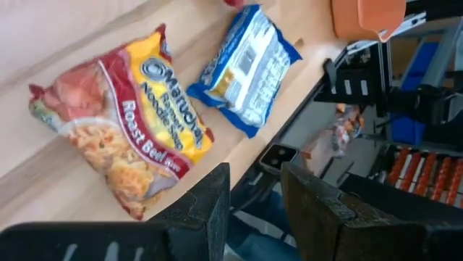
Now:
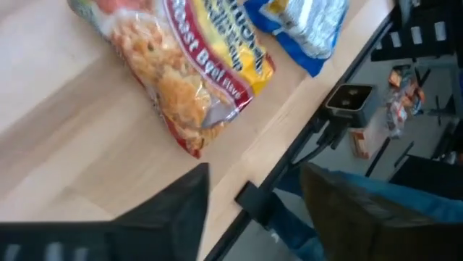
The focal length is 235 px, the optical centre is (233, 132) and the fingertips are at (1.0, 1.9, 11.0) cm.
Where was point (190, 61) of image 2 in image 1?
[136, 151]
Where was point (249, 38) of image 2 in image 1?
[191, 122]
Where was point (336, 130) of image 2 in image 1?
[267, 182]
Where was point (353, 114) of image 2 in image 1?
[278, 173]
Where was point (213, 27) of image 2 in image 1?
[159, 121]
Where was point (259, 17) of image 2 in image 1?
[203, 96]
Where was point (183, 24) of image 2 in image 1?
[132, 123]
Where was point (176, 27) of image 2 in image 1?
[126, 127]
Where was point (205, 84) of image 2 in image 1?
[149, 166]
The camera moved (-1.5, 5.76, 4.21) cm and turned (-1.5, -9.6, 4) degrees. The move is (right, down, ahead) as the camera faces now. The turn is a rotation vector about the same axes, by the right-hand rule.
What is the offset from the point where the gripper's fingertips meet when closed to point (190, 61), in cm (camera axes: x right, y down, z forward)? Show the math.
Same point in image 1: (136, 151)
Lens distortion: small
Without the rotation = (136, 151) rotated by (1.5, 9.6, -4) degrees = (181, 149)
Parallax in y = 149 - 61 = 88 px
Pixels from centre = 149 - 132 = 17 px
Depth = (focal length * move down - pixels from centre * move ahead) / parallax = (235 * 5.76 - 17 * 4.21) / 88 = (1353.6 - 71.57) / 88 = 1282.03 / 88 = 14.6 cm
Right of the camera = (x - centre x) * depth / focal length = (190 - 233) * 14.6 / 235 = -2.7 cm
Down from the camera = (y - centre y) * depth / focal length = (61 - 132) * 14.6 / 235 = -4.4 cm
Offset = (right, down, depth) - fingertips = (-2.7, -4.4, 14.6) - (1.0, 1.9, 11.0) = (-3.7, -6.3, 3.6) cm
Between the fingers? no
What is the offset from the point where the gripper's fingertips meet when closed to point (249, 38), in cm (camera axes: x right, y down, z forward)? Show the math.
Same point in image 1: (191, 122)
Lens distortion: small
Without the rotation = (191, 122) rotated by (1.5, 9.6, -4) degrees = (230, 118)
Parallax in y = 118 - 38 = 80 px
Pixels from centre = 118 - 132 = -14 px
Depth = (focal length * move down - pixels from centre * move ahead) / parallax = (235 * 5.76 - (-14) * 4.21) / 80 = (1353.6 - (-58.94)) / 80 = 1412.54 / 80 = 17.7 cm
Right of the camera = (x - centre x) * depth / focal length = (249 - 233) * 17.7 / 235 = 1.2 cm
Down from the camera = (y - centre y) * depth / focal length = (38 - 132) * 17.7 / 235 = -7.1 cm
Offset = (right, down, depth) - fingertips = (1.2, -7.1, 17.7) - (1.0, 1.9, 11.0) = (0.2, -9.0, 6.7) cm
Between the fingers? no
